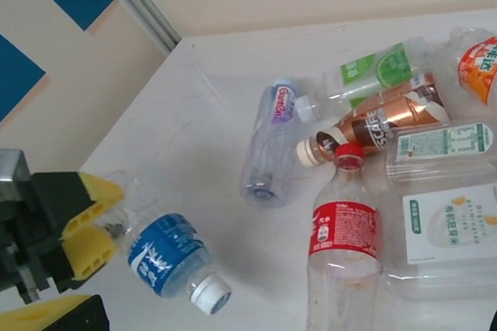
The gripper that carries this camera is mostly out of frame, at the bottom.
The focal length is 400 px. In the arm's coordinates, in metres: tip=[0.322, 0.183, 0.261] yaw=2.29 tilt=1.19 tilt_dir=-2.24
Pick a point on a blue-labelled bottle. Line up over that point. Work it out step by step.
Blue-labelled bottle: at (169, 261)
Going straight down, the gripper lands: below the image
Gap right in the image ≈ -0.175 m
Gap up in the image ≈ 0.113 m
Image right, in the arm's axes = (cos(yaw), sin(yaw)) = (cos(2.29), sin(2.29)) = (-0.659, 0.752)
Image up, in the arm's axes = (-sin(yaw), cos(yaw)) = (-0.752, -0.659)
Move = gap right * image right + gap up * image up = -0.175 * (-0.659, 0.752) + 0.113 * (-0.752, -0.659) = (0.030, -0.206) m
Target = tip + move = (0.322, 0.183) + (0.030, -0.206) = (0.352, -0.023) m
Length of the move = sqrt(0.030^2 + (-0.206)^2) = 0.208 m
Lined up already (within 0.02 m)? 0.208 >= 0.02, so no
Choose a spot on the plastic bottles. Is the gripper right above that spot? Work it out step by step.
Plastic bottles: at (445, 139)
Going straight down, the gripper lands: below the image
Gap right in the image ≈ 0.055 m
Gap up in the image ≈ 0.201 m
Image right, in the arm's axes = (cos(yaw), sin(yaw)) = (cos(2.29), sin(2.29)) = (-0.659, 0.752)
Image up, in the arm's axes = (-sin(yaw), cos(yaw)) = (-0.752, -0.659)
Move = gap right * image right + gap up * image up = 0.055 * (-0.659, 0.752) + 0.201 * (-0.752, -0.659) = (-0.187, -0.091) m
Target = tip + move = (0.322, 0.183) + (-0.187, -0.091) = (0.135, 0.092) m
Length of the move = sqrt((-0.187)^2 + (-0.091)^2) = 0.208 m
Lined up (within 0.02 m)? 0.208 >= 0.02, so no
